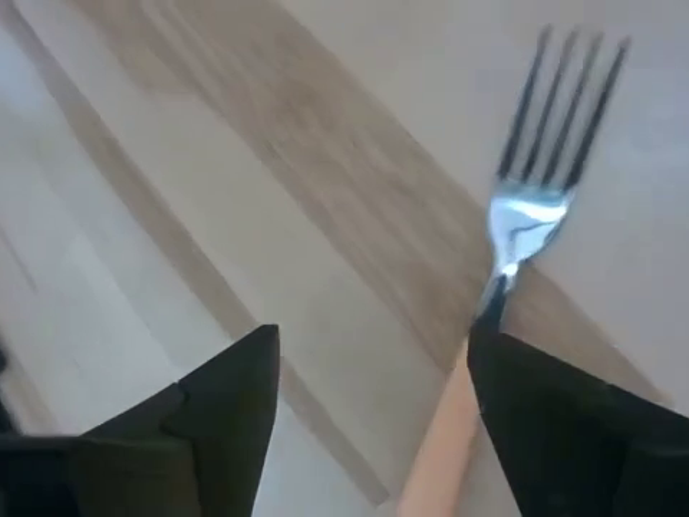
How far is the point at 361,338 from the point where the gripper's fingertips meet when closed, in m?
0.06

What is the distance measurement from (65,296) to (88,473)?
209mm

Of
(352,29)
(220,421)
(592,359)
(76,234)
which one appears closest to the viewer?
(220,421)

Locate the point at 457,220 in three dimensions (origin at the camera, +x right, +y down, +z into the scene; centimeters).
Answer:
(3.7, -1.2, 15.5)

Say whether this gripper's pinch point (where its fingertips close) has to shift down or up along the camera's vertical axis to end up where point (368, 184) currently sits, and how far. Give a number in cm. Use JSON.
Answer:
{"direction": "up", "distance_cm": 4.5}

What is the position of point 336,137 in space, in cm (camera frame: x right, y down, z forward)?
(-0.3, -4.3, 16.9)

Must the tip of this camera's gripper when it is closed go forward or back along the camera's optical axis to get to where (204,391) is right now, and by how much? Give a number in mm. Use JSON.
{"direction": "back", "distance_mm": 39}

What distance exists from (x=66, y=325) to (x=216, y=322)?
3.26 inches

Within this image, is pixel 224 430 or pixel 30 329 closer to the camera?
pixel 224 430

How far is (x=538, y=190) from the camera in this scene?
0.15 m

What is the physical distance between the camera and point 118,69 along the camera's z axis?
0.20 meters

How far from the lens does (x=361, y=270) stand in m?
0.17

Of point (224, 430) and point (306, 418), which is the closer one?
point (224, 430)

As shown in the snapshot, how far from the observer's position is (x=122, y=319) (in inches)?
7.96

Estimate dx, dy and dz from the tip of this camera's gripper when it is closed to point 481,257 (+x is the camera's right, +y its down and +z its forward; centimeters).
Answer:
(3.7, -2.0, 4.3)

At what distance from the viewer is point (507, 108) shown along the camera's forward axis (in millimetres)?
149

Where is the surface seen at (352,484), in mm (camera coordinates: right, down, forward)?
(3, 82, 168)

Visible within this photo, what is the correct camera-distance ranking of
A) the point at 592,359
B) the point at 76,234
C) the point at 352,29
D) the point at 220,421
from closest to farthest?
the point at 220,421 → the point at 592,359 → the point at 352,29 → the point at 76,234

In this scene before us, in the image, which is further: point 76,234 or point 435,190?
point 76,234

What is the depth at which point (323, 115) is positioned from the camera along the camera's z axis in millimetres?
170

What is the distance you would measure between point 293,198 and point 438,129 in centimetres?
5.7

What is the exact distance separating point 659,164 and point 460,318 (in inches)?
2.86

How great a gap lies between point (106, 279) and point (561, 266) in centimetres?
18.3

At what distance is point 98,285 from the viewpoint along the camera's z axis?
20.7cm

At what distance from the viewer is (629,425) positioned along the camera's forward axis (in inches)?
2.48

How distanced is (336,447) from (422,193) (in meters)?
0.10

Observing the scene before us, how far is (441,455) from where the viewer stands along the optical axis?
0.508 feet
